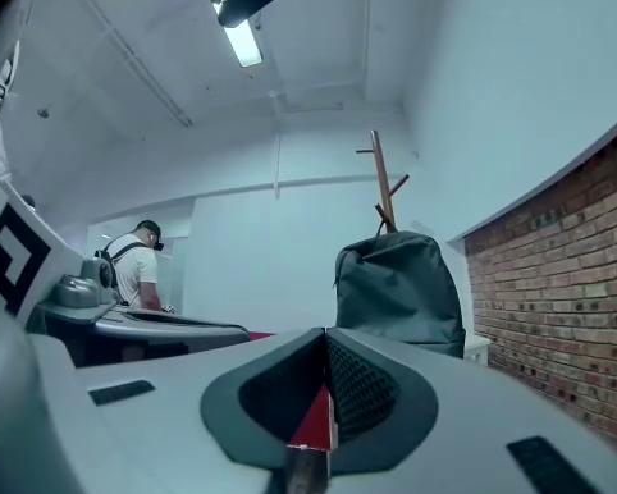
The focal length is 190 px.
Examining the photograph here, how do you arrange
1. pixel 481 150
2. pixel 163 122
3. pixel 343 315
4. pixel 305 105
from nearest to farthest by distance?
pixel 343 315, pixel 481 150, pixel 305 105, pixel 163 122

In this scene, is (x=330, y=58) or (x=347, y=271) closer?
(x=347, y=271)

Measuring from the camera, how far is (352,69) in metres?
1.543

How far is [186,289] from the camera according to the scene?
1.884 m

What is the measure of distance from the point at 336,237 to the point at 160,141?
10.413 ft

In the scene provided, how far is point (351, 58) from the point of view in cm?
142.0

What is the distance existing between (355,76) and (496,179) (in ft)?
5.807

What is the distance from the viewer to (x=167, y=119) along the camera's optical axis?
2.267 metres

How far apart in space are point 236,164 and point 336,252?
1493mm

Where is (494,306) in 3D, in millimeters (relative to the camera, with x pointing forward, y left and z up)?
(908, -1188, -405)

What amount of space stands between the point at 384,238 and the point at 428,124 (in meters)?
1.584

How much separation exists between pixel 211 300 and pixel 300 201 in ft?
4.242

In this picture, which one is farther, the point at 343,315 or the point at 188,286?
the point at 188,286

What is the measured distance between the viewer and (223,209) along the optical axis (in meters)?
1.978

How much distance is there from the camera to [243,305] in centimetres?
172.9

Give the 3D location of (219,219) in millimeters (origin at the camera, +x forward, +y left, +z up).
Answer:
(1965, 942, 284)

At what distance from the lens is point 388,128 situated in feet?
5.783

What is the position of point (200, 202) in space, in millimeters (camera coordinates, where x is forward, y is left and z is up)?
(2059, 1241, 492)

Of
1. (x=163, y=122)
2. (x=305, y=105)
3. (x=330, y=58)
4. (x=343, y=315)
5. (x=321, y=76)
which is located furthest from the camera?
(x=163, y=122)

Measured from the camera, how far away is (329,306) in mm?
1584

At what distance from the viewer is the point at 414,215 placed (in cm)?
156.8

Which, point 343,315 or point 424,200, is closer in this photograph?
point 343,315

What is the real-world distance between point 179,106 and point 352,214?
2810 millimetres
